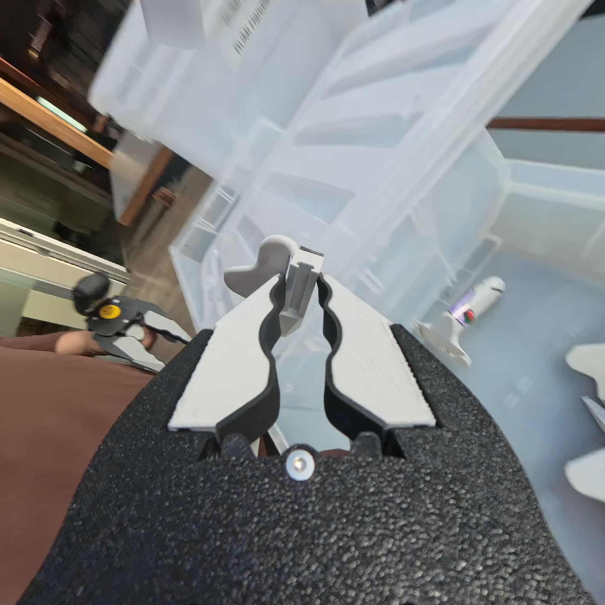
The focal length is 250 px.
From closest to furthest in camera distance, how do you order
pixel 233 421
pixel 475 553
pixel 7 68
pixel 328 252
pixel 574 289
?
pixel 475 553 < pixel 233 421 < pixel 328 252 < pixel 574 289 < pixel 7 68

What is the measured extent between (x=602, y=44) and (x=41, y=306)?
144.00 inches

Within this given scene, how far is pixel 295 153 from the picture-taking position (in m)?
0.433

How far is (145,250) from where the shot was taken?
375.3cm

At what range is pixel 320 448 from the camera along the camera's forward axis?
0.272m

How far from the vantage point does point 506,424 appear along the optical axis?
26.3 cm

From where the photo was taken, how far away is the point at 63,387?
37.3cm

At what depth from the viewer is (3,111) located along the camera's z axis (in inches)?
174.83

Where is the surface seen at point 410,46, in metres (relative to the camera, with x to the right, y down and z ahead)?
(0.133, -0.316, 0.313)

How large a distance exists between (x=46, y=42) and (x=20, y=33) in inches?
12.38

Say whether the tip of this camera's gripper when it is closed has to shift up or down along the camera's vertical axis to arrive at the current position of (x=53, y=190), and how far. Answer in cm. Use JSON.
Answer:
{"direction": "up", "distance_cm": 199.6}

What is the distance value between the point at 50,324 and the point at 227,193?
3741 mm

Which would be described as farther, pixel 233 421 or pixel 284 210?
pixel 284 210

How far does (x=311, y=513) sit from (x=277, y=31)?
0.675m

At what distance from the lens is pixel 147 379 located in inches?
15.50

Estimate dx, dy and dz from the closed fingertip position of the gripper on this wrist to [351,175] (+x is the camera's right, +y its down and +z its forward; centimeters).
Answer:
(5.3, -12.1, 11.8)

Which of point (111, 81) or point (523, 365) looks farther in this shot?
point (111, 81)

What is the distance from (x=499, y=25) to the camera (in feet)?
0.676

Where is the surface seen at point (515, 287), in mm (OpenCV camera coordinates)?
(253, -18, 302)

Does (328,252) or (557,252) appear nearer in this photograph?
(328,252)

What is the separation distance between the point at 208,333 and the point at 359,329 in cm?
5.6

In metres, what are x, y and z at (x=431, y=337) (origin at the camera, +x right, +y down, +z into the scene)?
(0.160, 0.044, 0.315)

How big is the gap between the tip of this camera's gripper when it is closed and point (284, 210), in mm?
236

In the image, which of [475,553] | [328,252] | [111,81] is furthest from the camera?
[111,81]

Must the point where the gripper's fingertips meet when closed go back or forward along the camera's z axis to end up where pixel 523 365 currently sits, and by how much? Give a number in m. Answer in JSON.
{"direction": "forward", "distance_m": 0.119}

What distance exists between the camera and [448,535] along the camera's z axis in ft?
0.140

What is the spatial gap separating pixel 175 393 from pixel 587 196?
0.386 meters
